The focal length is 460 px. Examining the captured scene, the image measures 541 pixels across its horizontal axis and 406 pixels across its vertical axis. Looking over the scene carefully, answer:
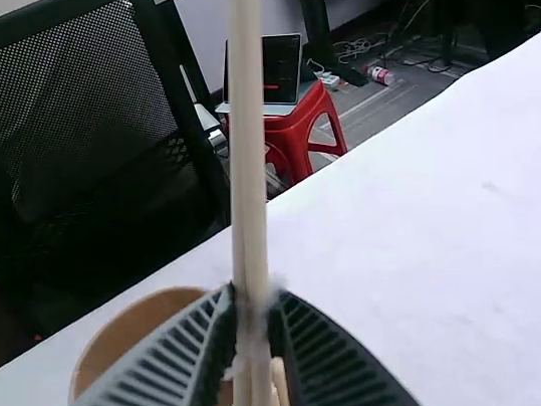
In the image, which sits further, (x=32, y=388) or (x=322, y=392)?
(x=32, y=388)

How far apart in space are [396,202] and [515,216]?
0.095m

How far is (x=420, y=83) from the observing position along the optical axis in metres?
1.873

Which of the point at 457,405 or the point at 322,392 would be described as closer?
the point at 322,392

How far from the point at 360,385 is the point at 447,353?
0.834 feet

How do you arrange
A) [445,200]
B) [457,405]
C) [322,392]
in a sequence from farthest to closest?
[445,200], [457,405], [322,392]

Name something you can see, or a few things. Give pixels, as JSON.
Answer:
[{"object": "red stool", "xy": [293, 141]}, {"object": "black mesh chair", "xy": [68, 151]}, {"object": "paper cup", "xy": [132, 326]}, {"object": "wooden chopstick", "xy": [249, 151]}]

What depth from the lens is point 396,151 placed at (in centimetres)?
46.6

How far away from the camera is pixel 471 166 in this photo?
1.418ft

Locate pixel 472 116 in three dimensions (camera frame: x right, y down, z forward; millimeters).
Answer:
(207, -89, 477)

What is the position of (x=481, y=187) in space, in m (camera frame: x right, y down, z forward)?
(0.187, -0.014, 0.412)

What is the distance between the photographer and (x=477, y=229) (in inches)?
15.09

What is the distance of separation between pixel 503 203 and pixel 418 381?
0.177 meters

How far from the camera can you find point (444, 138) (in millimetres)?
465

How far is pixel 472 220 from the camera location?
0.390 metres

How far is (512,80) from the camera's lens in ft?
1.642

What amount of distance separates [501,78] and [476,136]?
0.098 m

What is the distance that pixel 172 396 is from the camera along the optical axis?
0.091 m
